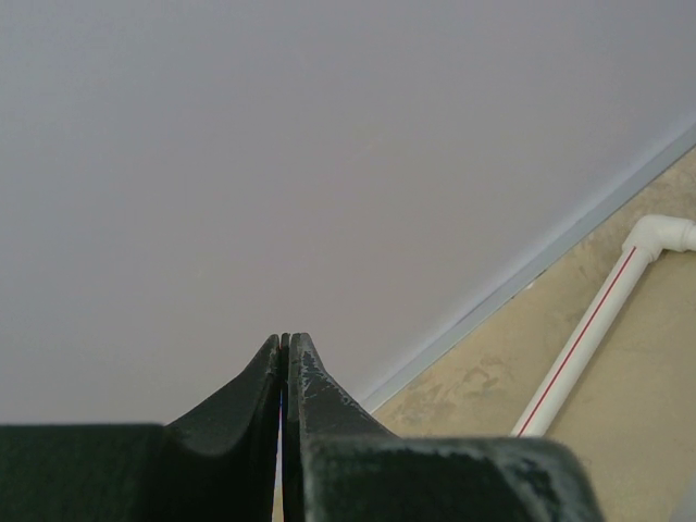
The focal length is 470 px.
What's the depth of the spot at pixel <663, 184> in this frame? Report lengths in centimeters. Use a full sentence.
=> From the viewpoint of this photo, the spot at pixel <663, 184> is 55 cm away.
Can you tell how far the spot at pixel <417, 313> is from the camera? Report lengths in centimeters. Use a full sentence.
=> The spot at pixel <417, 313> lies at roughly 57 cm from the camera.
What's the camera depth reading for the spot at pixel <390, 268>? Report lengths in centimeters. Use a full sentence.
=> From the viewpoint of this photo, the spot at pixel <390, 268> is 52 cm away.
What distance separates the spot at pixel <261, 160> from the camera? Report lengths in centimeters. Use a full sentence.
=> From the lens, the spot at pixel <261, 160> is about 40 cm away.
